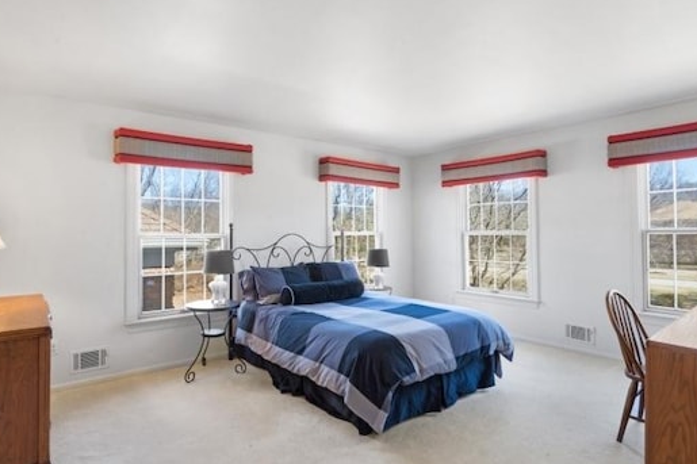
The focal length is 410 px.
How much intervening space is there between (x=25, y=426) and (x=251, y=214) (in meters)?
2.88

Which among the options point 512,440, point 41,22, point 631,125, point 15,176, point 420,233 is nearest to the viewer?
point 41,22

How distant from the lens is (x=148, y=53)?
2.55m

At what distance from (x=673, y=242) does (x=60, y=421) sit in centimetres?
520

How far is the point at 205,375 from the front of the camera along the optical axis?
11.7 feet

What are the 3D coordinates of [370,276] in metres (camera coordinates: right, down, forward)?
(0.27, 0.59, 5.53)

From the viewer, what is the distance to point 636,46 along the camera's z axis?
104 inches

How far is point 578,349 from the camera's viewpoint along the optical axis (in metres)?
4.40

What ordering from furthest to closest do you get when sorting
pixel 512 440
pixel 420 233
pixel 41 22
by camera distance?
pixel 420 233
pixel 512 440
pixel 41 22

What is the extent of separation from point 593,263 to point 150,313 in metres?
4.38

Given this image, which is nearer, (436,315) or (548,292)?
(436,315)

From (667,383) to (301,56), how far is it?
8.83 ft

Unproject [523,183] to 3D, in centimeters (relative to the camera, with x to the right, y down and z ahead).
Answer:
(203, -57, 495)

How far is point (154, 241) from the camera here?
381 centimetres

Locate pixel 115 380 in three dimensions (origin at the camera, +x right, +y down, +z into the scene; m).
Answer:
(-1.98, 1.26, 3.43)

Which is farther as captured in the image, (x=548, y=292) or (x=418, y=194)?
(x=418, y=194)

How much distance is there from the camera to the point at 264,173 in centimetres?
453

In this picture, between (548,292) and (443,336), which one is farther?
(548,292)

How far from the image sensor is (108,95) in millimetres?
3278

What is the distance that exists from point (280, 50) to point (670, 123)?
3.56 meters

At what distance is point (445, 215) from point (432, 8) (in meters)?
3.72

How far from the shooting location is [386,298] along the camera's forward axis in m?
4.12

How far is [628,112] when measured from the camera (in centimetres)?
407
